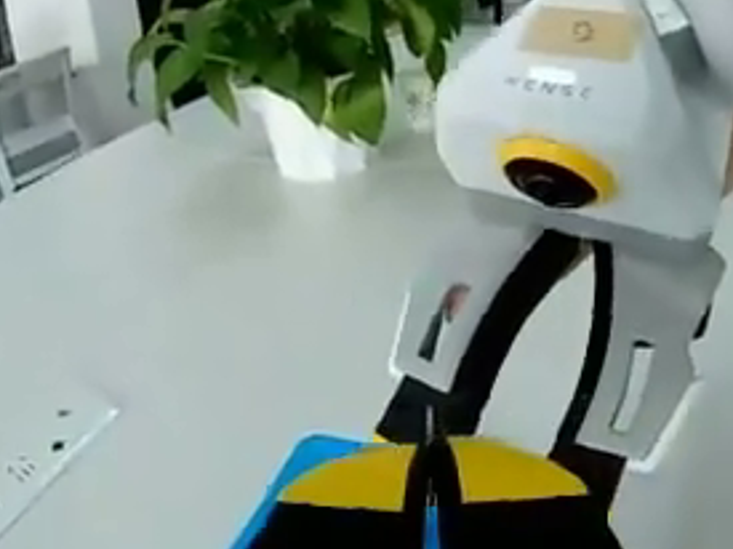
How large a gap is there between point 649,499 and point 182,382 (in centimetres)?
30.9

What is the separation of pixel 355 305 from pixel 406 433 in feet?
0.888

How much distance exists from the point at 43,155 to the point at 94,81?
0.740 meters

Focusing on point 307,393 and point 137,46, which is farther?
point 137,46

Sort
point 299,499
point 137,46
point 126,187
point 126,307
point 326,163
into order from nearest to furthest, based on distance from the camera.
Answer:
point 299,499, point 126,307, point 137,46, point 326,163, point 126,187

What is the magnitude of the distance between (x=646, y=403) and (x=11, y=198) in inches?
38.08

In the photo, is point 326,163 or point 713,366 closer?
point 713,366

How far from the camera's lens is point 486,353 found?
6.71 inches

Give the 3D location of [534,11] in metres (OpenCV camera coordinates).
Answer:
(0.037, -0.057, 0.110)

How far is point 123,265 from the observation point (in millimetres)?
557

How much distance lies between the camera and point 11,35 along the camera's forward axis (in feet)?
9.320

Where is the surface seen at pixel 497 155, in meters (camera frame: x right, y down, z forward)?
(0.029, -0.026, 0.122)

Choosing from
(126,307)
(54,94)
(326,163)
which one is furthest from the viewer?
(54,94)

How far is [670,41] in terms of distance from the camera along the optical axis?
0.099 m

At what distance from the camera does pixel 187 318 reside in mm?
459

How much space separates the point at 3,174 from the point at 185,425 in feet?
7.092

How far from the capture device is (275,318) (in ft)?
1.453

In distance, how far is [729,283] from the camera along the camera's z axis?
373mm

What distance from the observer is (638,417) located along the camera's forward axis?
13.9 centimetres

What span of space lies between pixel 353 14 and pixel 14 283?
1.546 ft

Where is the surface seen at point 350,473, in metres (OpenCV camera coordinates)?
(-0.004, 0.038, 0.102)

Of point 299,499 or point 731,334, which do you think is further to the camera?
point 731,334

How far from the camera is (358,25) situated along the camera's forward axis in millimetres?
462
